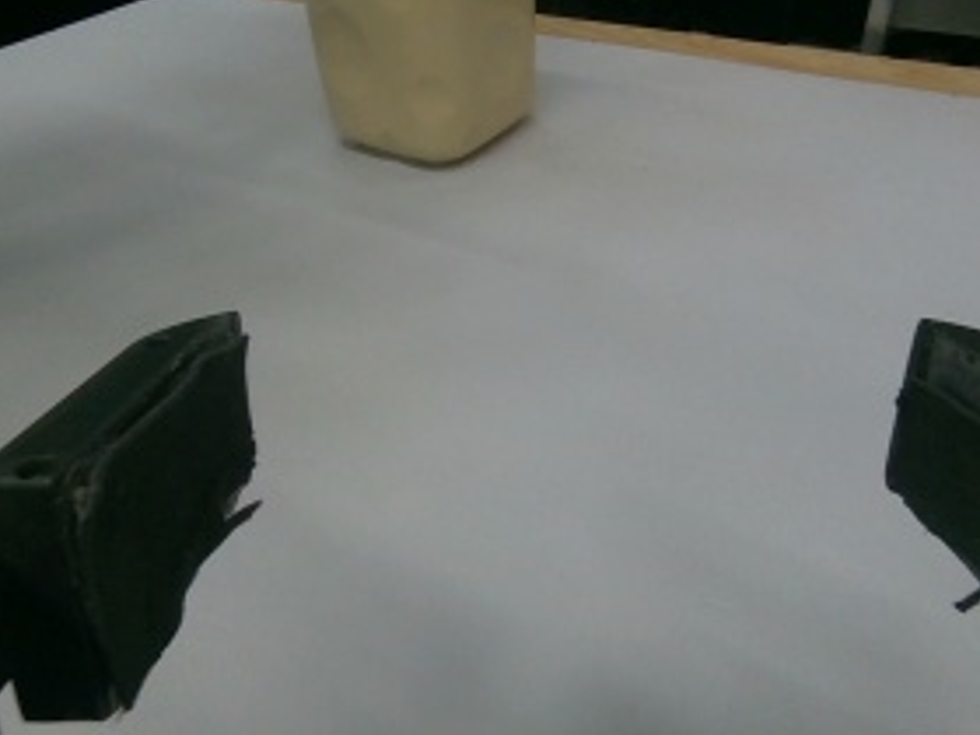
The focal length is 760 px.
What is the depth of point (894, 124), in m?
0.352
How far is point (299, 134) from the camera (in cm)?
39.1
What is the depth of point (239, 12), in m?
0.581
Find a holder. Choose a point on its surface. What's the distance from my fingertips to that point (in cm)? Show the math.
Where the fingertips would meet: pixel (552, 358), depth ≈ 11.2 cm
Holder: pixel (421, 15), depth ≈ 30.0 cm
Forward = object depth - fingertip depth = 30.0 - 11.2 = 18.8 cm
Right of the fingertips ≈ -3.7 cm
Down from the fingertips ≈ -12.5 cm
Distance = sqrt(forward^2 + right^2 + down^2) = sqrt(18.8^2 + (-3.7)^2 + (-12.5)^2) = 22.9 cm
